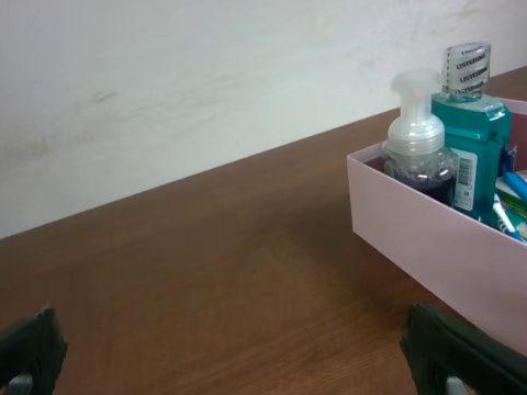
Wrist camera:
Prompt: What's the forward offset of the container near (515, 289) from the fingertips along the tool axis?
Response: roughly 0.101 m

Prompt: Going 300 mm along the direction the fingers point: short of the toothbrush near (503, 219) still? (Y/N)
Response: N

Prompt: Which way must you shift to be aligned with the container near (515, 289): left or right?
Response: right

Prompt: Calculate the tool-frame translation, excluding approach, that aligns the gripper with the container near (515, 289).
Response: 0.173 m right, then 0.074 m down

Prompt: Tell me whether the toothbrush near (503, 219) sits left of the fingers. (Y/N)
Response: N

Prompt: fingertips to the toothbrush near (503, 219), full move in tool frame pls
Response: 0.240 m right, then 0.085 m down, then 0.207 m forward

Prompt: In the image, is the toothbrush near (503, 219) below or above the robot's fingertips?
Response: above

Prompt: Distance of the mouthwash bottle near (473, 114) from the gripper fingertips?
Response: roughly 0.278 m

